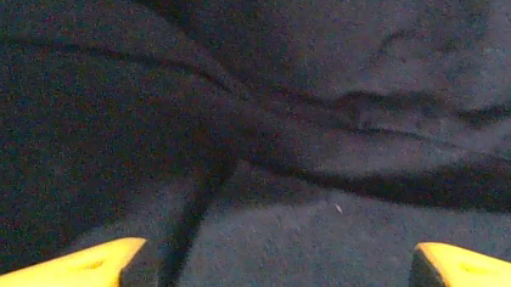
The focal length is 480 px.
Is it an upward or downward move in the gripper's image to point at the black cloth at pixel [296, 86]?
up
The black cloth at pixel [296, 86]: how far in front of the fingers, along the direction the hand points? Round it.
2 inches
